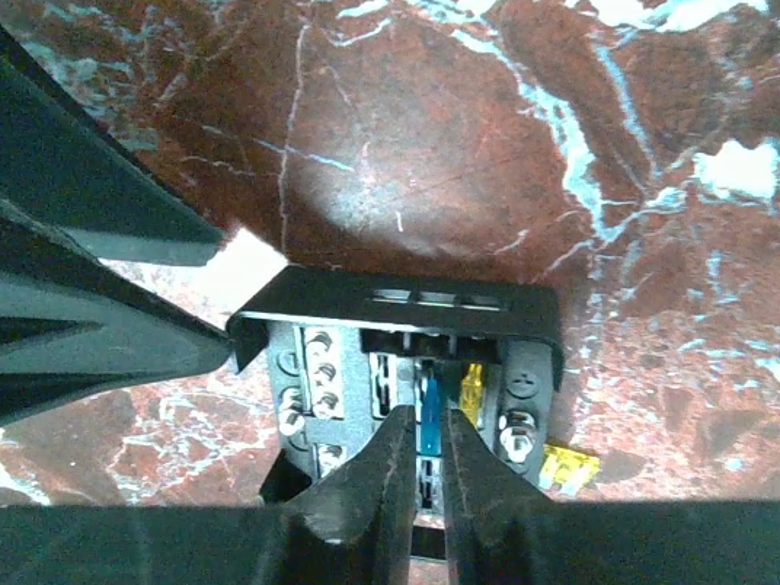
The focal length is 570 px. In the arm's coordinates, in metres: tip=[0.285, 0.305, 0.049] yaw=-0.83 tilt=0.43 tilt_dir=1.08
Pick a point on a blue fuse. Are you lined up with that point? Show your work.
Blue fuse: at (428, 408)
Going straight down, the gripper lands at: (416, 397)
Offset right in the image ≈ 0.003 m
Offset up in the image ≈ -0.003 m
Image right, in the arm's axes = (cos(yaw), sin(yaw)) = (cos(-0.83), sin(-0.83)) = (0.675, -0.738)
Image up, in the arm's axes = (-sin(yaw), cos(yaw)) = (0.738, 0.675)
Move = offset right × image right + offset up × image up = 0.003 × (0.675, -0.738) + (-0.003) × (0.738, 0.675) = (0.000, -0.004) m
Target = tip + move = (0.285, 0.305) + (0.000, -0.004) = (0.285, 0.301) m
Distance to move = √(0.000² + (-0.004)²) = 0.004 m
Lined up (within 0.02 m)? 0.004 < 0.02, so yes
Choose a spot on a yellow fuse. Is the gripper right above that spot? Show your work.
Yellow fuse: at (472, 386)
Going straight down, the gripper lands at: (416, 397)
Offset right in the image ≈ 0.015 m
Offset up in the image ≈ 0.004 m
Image right, in the arm's axes = (cos(yaw), sin(yaw)) = (cos(-0.83), sin(-0.83)) = (0.675, -0.738)
Image up, in the arm's axes = (-sin(yaw), cos(yaw)) = (0.738, 0.675)
Move = offset right × image right + offset up × image up = 0.015 × (0.675, -0.738) + 0.004 × (0.738, 0.675) = (0.013, -0.008) m
Target = tip + move = (0.285, 0.305) + (0.013, -0.008) = (0.298, 0.297) m
Distance to move = √(0.013² + (-0.008)²) = 0.015 m
Lined up (within 0.02 m)? 0.015 < 0.02, so yes
